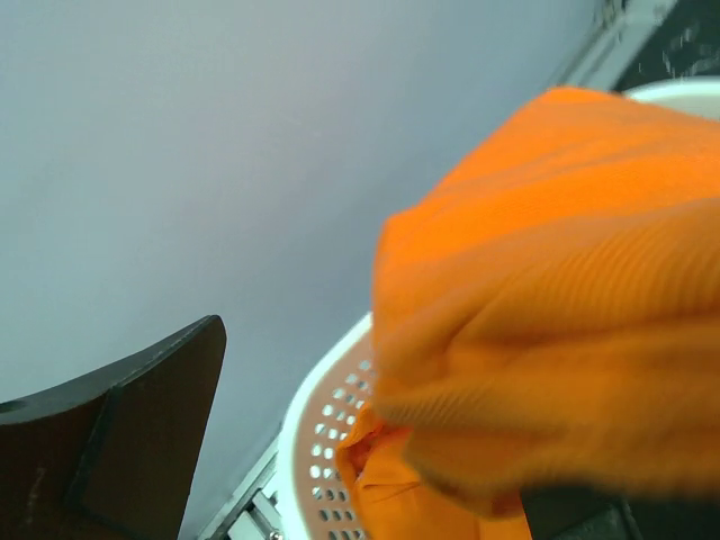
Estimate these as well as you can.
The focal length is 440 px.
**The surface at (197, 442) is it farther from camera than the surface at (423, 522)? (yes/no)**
No

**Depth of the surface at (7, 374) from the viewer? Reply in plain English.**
Looks like 8.9 inches.

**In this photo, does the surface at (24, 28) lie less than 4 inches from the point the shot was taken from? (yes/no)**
No

